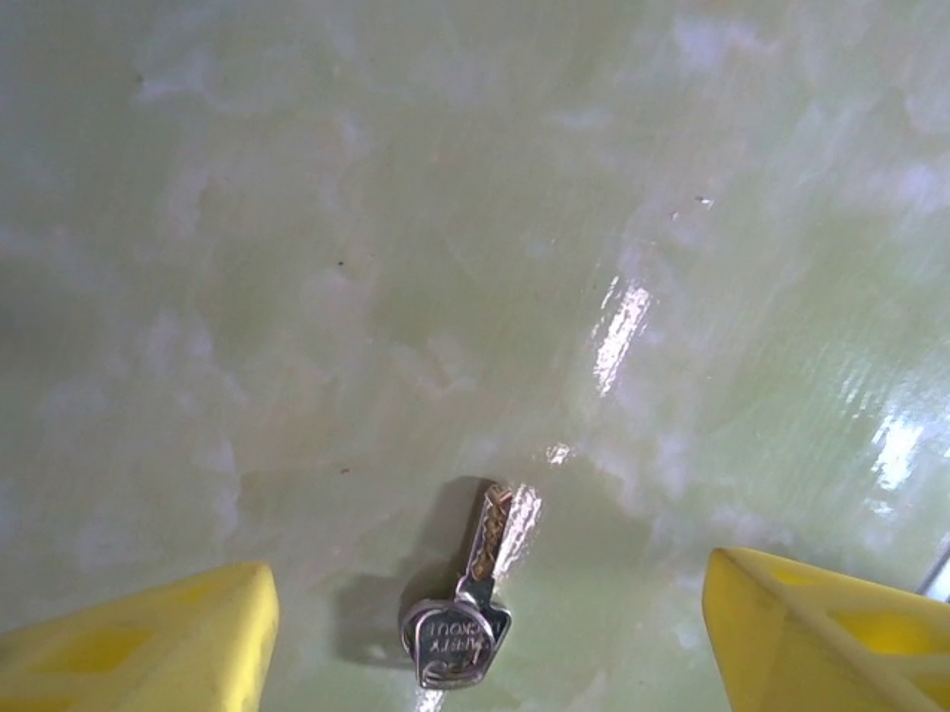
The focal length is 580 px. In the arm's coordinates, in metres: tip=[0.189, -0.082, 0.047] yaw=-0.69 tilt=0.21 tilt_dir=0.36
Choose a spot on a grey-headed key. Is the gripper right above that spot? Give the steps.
Grey-headed key: at (454, 635)
Spot straight below the gripper: (468, 474)
Gap right in the picture ≈ -0.004 m
Gap up in the picture ≈ -0.038 m
Picture right, in the arm's axes = (cos(yaw), sin(yaw)) = (cos(-0.69), sin(-0.69)) = (0.771, -0.637)
Picture up, in the arm's axes = (-sin(yaw), cos(yaw)) = (0.637, 0.771)
Move = gap right * picture right + gap up * picture up = -0.004 * (0.771, -0.637) + (-0.038) * (0.637, 0.771) = (-0.027, -0.027) m
Goal = tip + move = (0.189, -0.082) + (-0.027, -0.027) = (0.162, -0.109) m
Length of the move = sqrt((-0.027)^2 + (-0.027)^2) = 0.038 m
Lined up (within 0.02 m)? 0.038 >= 0.02, so no
